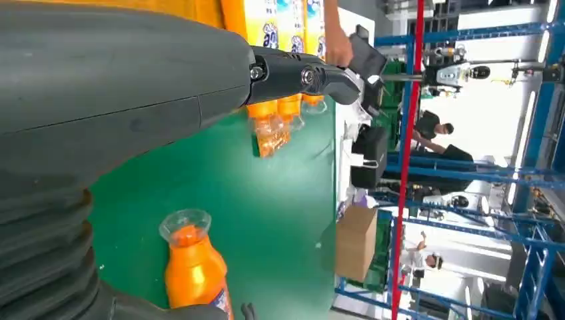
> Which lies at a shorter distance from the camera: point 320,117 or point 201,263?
point 201,263
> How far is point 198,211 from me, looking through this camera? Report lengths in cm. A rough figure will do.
about 40 centimeters
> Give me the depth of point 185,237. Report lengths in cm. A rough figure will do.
about 36 centimeters
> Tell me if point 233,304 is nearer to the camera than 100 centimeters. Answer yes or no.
yes
